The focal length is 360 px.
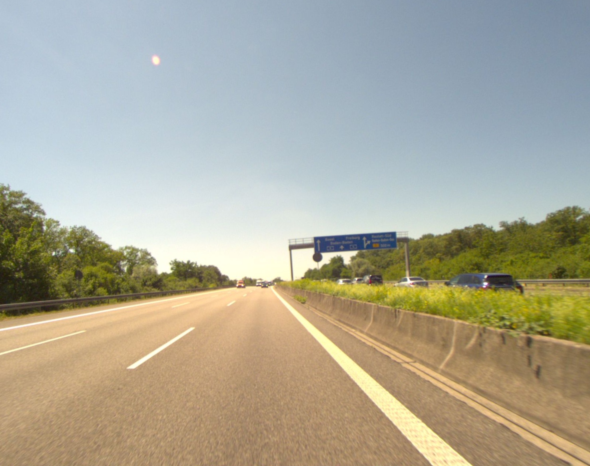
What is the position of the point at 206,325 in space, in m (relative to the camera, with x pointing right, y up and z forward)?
(-3.45, -3.57, 13.46)

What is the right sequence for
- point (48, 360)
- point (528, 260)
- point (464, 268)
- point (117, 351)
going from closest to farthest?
point (48, 360)
point (117, 351)
point (528, 260)
point (464, 268)

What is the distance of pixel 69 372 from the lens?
21.0 feet

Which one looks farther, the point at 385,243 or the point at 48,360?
the point at 385,243

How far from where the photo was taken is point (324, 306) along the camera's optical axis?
56.4 ft

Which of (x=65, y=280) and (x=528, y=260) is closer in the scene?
(x=65, y=280)

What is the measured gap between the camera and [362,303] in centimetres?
1137

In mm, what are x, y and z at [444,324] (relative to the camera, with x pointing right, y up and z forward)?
(2490, -1569, 6267)

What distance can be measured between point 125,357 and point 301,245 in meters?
54.1

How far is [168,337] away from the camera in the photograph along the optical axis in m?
10.7

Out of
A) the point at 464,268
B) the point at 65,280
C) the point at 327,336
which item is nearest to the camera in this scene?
the point at 327,336

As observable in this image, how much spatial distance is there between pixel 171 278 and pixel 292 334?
64.1m

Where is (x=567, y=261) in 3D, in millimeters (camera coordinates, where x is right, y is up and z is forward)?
(23561, -2757, 34413)

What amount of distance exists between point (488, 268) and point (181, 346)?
47.3m

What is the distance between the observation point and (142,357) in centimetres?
773

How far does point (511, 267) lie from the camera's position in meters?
40.6

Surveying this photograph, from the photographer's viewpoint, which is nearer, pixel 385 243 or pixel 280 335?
pixel 280 335

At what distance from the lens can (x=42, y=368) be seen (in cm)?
670

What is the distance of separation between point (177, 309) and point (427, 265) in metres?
51.6

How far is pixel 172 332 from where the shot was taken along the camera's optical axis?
458 inches

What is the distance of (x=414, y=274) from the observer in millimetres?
67096

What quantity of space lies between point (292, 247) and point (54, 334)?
50.6 m

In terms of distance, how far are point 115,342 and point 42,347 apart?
190cm
